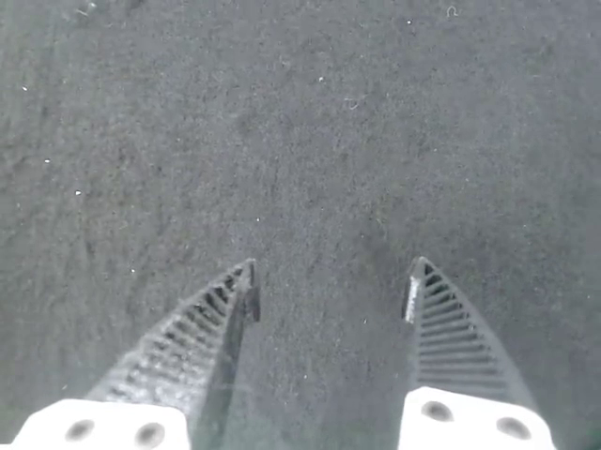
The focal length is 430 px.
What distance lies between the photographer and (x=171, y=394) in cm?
8.2

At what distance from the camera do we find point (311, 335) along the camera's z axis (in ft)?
0.55

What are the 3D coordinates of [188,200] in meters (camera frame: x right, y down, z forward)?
(-0.047, -0.008, 0.186)

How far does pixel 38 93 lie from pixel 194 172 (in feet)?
0.29

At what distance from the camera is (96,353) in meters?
0.18

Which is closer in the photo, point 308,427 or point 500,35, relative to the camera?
point 308,427

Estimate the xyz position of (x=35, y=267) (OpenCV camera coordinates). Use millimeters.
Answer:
(-114, 21, 188)

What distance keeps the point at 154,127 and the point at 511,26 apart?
0.16m

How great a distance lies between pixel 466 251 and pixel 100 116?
171 millimetres

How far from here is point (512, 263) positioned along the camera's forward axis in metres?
0.17

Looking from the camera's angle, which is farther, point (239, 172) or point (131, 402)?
point (239, 172)

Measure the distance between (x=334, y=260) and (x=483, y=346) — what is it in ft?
0.27

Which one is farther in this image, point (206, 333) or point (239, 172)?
point (239, 172)

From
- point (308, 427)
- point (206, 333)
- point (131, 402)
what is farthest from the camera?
point (308, 427)

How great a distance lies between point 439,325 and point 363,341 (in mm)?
67

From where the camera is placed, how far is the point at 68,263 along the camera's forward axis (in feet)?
0.61

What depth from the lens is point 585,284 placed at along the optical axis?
160 mm

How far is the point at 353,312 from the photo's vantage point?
168 mm

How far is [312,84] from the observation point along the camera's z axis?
0.19 meters

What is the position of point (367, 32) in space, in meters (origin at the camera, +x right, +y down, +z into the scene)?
(0.032, -0.083, 0.190)

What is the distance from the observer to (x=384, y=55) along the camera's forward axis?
0.614ft

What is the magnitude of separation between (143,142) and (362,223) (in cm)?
10.5

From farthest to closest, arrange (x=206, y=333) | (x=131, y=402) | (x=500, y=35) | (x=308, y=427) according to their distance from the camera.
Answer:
(x=500, y=35) > (x=308, y=427) > (x=206, y=333) > (x=131, y=402)
